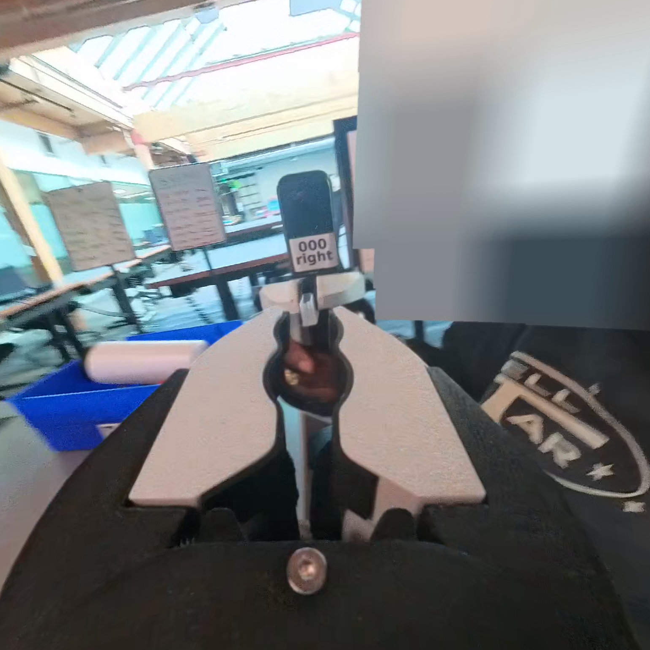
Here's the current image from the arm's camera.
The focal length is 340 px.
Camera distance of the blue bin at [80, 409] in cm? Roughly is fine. 44
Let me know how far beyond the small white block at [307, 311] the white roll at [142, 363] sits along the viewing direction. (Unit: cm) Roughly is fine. 37
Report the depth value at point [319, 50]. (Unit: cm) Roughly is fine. 512
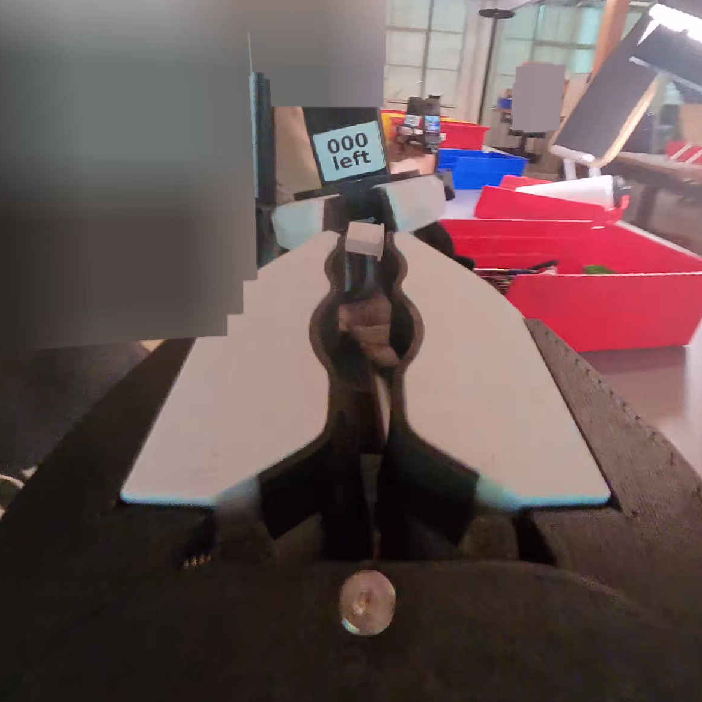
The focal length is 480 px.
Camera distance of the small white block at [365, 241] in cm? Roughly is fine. 13
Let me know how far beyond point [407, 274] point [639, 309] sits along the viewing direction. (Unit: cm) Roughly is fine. 42
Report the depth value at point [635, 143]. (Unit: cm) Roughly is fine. 414
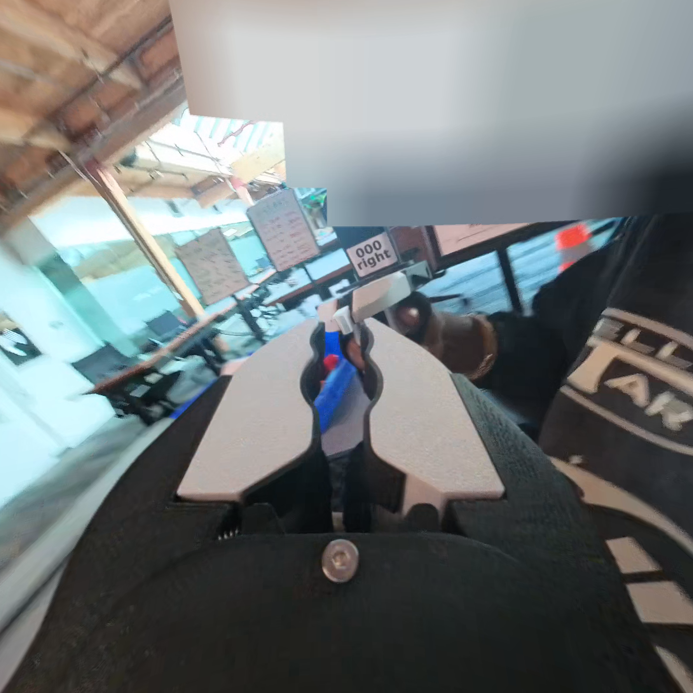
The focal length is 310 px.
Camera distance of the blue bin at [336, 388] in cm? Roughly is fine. 52
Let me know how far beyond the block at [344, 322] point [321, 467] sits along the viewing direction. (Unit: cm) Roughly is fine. 22
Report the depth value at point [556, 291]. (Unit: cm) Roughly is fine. 35
